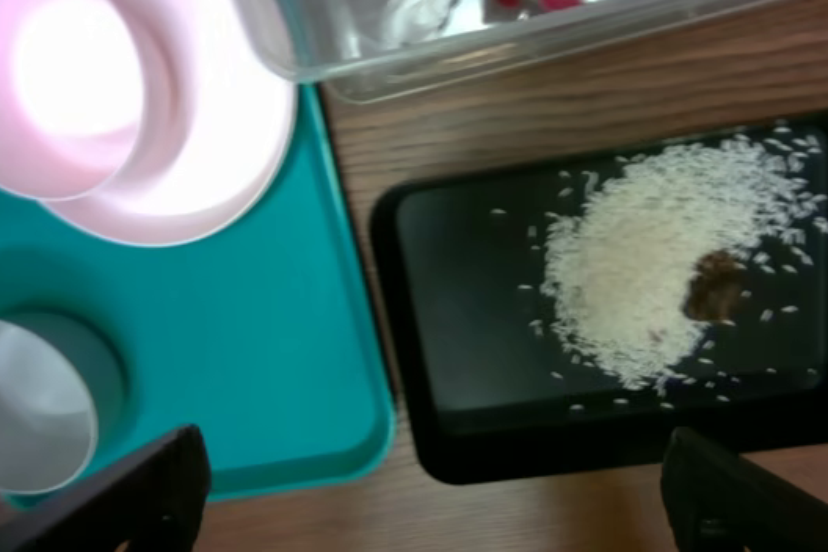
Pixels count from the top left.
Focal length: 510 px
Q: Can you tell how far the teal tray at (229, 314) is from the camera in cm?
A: 33.4 cm
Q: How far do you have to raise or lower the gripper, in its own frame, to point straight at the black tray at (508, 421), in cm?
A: down 16.5 cm
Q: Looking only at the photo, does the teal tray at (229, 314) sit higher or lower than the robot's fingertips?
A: higher
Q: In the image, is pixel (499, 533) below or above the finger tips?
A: below
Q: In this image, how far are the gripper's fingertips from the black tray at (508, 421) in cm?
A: 26.2 cm
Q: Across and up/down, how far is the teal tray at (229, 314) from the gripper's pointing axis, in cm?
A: left 13.5 cm; down 9.5 cm
